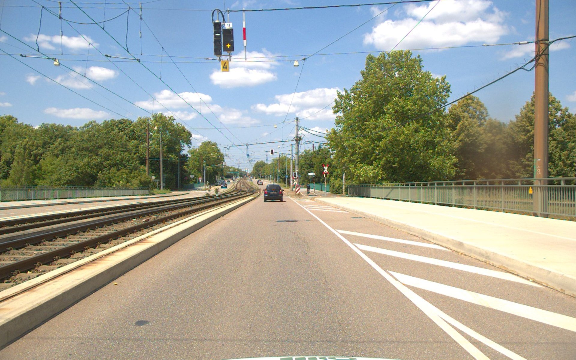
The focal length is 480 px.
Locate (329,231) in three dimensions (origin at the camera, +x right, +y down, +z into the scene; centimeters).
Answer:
(113, 160, 1487)

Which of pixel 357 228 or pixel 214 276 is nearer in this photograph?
pixel 214 276

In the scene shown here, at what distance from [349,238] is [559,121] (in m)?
51.5

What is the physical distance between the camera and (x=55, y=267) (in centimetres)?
762

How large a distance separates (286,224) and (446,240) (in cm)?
689

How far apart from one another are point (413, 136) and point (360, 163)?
555 cm

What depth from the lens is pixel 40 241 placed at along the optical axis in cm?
1096

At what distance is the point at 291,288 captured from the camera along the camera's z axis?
6.90 m

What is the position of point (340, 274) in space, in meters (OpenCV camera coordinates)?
(0.77, 1.53, 7.95)

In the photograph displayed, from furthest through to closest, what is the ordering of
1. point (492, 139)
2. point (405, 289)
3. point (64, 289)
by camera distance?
point (492, 139) > point (405, 289) > point (64, 289)

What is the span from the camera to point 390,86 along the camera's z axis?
47.2 meters

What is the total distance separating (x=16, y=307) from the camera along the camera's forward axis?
4.98 metres

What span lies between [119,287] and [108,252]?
2171mm

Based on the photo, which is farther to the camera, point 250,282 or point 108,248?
point 108,248

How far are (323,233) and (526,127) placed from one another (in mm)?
46878

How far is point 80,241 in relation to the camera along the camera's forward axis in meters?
11.4

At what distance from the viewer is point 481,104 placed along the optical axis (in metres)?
61.3

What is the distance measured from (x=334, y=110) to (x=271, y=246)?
42.5 meters

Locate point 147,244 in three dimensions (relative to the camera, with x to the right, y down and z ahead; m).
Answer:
(-2.97, 1.31, 9.94)

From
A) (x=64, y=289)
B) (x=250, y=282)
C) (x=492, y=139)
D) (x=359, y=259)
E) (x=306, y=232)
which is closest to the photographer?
(x=64, y=289)

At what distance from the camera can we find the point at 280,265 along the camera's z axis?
28.7 ft

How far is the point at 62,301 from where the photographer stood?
5583mm
